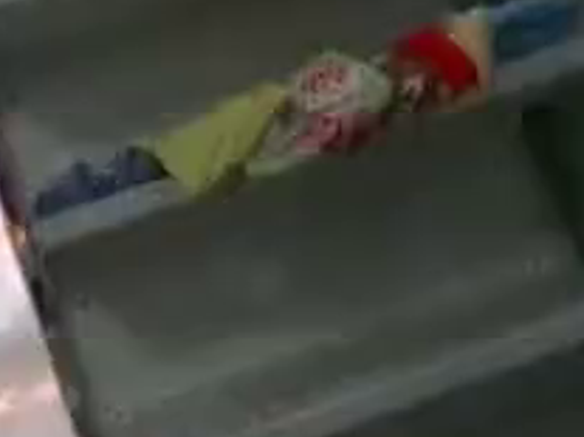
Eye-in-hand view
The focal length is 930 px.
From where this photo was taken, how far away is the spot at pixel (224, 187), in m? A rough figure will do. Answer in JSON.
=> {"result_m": 1.27}
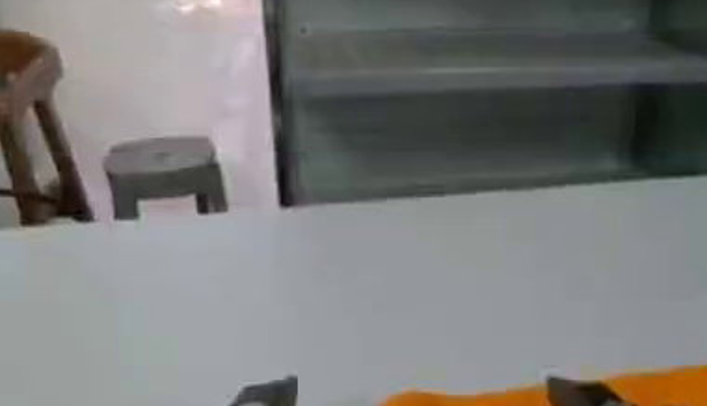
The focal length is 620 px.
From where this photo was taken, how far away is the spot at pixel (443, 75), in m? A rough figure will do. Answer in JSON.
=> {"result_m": 1.16}
